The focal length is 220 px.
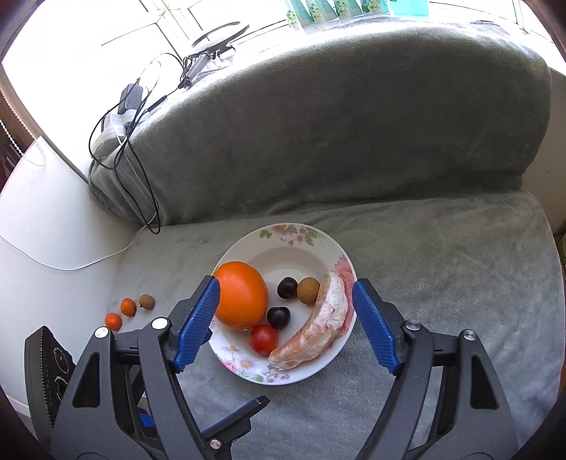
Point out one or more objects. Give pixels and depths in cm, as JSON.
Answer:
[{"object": "red cherry tomato", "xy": [264, 339], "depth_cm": 19.3}, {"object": "peeled pomelo segment", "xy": [318, 327], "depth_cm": 16.4}, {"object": "small brown longan", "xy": [308, 290], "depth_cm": 21.1}, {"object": "white floral-rimmed plate", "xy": [283, 232], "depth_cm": 25.8}, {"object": "large orange", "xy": [242, 295], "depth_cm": 19.7}]

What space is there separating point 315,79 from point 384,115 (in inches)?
2.97

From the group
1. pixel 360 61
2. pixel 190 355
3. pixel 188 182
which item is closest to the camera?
pixel 190 355

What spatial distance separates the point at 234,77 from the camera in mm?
176

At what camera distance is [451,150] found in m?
0.18

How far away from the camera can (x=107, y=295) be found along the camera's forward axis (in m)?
0.39

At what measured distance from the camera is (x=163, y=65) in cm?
59.2

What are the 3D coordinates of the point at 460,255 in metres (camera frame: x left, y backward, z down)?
(-0.189, -0.177, 0.035)

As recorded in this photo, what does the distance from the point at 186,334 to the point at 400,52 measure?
0.779ft

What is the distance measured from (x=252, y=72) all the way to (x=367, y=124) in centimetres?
12.3

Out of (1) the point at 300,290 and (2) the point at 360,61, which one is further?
(1) the point at 300,290

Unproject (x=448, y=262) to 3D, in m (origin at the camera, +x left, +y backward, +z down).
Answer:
(-0.173, -0.180, 0.041)

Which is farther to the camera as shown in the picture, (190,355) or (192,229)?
(192,229)

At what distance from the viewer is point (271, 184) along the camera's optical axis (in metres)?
0.30

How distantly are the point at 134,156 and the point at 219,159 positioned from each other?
0.16 meters

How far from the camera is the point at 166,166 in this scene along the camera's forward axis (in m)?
0.29

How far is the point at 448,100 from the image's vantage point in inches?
5.43

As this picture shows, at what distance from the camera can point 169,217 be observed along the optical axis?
424 mm
